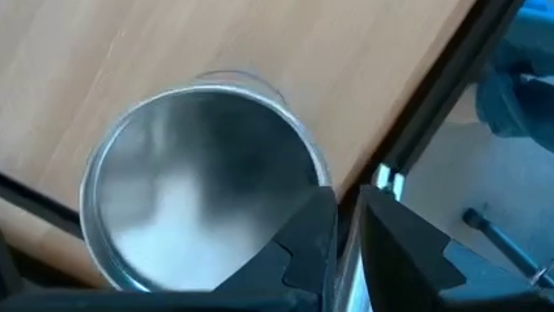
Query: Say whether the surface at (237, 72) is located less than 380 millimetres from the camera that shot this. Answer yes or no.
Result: yes
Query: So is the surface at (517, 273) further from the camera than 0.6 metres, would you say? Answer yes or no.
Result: yes
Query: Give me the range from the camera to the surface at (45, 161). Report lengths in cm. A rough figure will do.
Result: The surface at (45, 161) sits about 21 centimetres away.
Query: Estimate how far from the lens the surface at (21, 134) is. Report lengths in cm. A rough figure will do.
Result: The depth is 21 centimetres.
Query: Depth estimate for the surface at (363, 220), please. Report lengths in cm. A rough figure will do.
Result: I'd say 9 centimetres.
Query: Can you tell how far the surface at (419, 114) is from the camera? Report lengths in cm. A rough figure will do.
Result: Looks like 24 centimetres.
